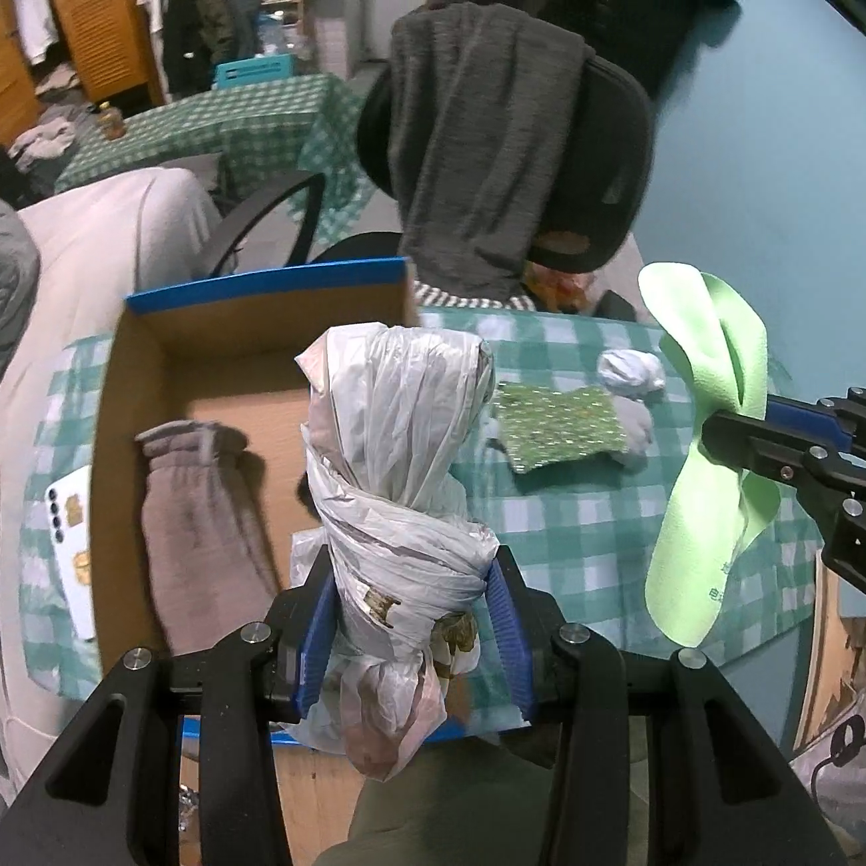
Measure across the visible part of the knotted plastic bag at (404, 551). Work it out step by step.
Real size ≈ 4.4 cm
Opposite edges: (329, 550), (495, 553)
Size in the image = √((495 − 329)² + (553 − 550)²) = 166 px
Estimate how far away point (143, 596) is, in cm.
24.7
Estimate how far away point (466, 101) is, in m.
0.42
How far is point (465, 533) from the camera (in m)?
0.10
